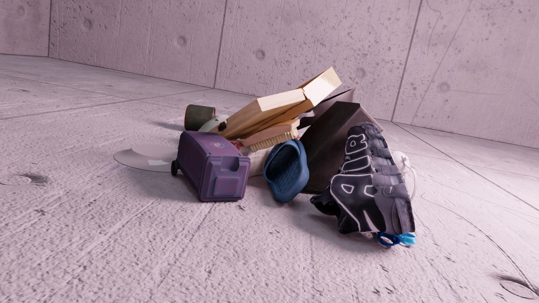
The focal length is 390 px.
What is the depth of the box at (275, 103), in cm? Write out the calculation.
Edge pixels: (209, 132), (338, 78)
True size across the line of sight ≈ 30.3 cm
Size in the image = √((338 − 209)² + (132 − 78)²) = 140 px
Distance = focal length × true size ÷ size in the image = 390 × 30.3 ÷ 140 = 84.4 cm
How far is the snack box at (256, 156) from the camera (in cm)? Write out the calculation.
Edge pixels: (234, 145), (275, 145)
True size across the line of sight ≈ 9.5 cm
Size in the image = 275 − 234 = 41 px
Distance = focal length × true size ÷ size in the image = 390 × 9.5 ÷ 41 = 90.4 cm
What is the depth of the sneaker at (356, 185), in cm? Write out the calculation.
Edge pixels: (362, 122), (362, 232)
True size across the line of sight ≈ 18.8 cm
Size in the image = 232 − 122 = 110 px
Distance = focal length × true size ÷ size in the image = 390 × 18.8 ÷ 110 = 66.7 cm
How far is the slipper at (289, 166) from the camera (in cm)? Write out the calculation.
Edge pixels: (287, 141), (287, 202)
True size across the line of sight ≈ 12.0 cm
Size in the image = 202 − 141 = 61 px
Distance = focal length × true size ÷ size in the image = 390 × 12.0 ÷ 61 = 76.7 cm
